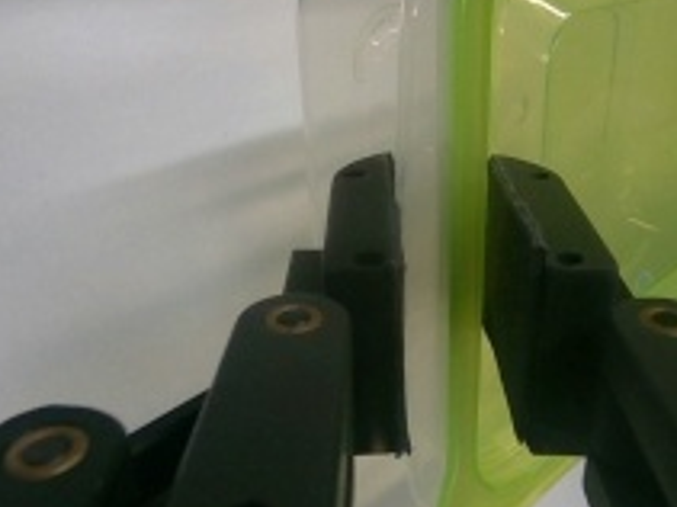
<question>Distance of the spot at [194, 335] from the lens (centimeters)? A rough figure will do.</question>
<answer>About 15 centimeters.</answer>
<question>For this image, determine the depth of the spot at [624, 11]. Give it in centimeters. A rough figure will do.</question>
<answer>The depth is 15 centimeters.</answer>
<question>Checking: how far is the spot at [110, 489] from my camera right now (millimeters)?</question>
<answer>About 59 millimeters.</answer>
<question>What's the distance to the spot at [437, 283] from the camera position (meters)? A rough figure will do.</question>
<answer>Somewhere near 0.10 meters.</answer>
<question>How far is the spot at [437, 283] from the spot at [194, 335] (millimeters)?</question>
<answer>The distance is about 72 millimeters.</answer>
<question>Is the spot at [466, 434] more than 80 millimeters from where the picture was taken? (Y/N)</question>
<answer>Y</answer>
